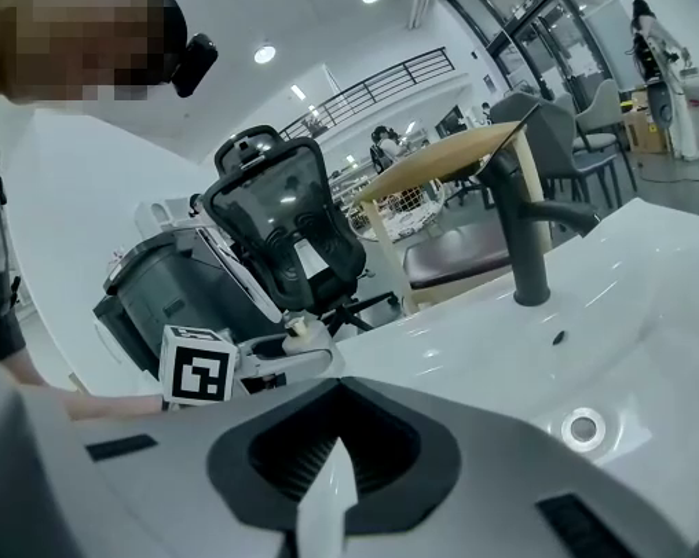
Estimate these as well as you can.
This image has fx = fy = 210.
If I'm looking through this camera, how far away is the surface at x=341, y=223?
around 92.9 cm
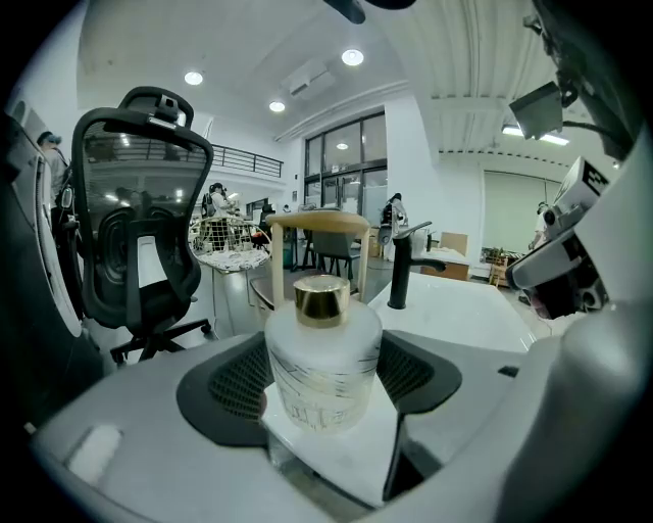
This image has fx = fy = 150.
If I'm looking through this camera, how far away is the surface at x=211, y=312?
around 105.9 cm
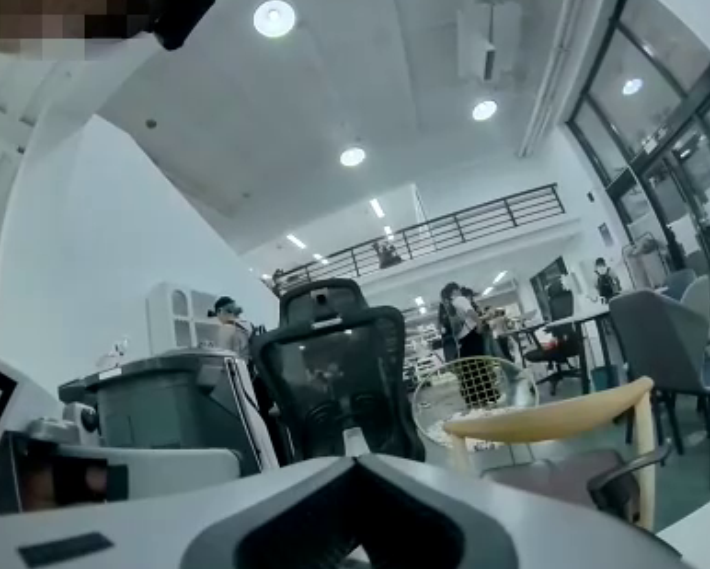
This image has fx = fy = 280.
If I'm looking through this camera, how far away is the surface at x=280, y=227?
around 659.9 cm
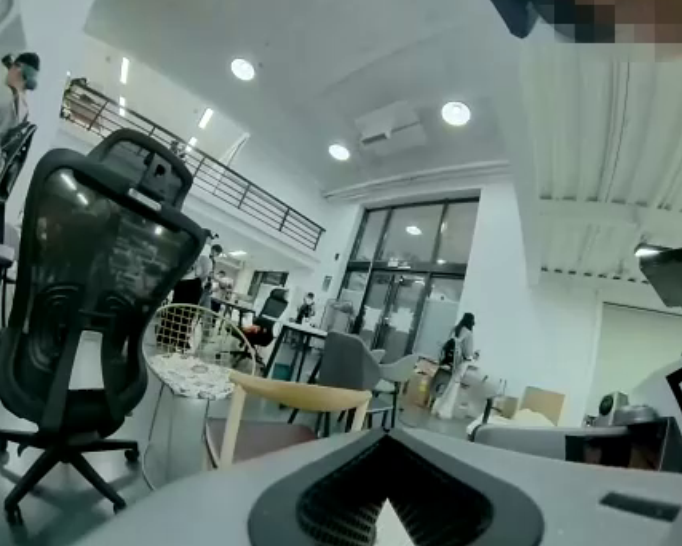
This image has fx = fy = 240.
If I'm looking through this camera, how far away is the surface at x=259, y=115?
around 515.8 cm
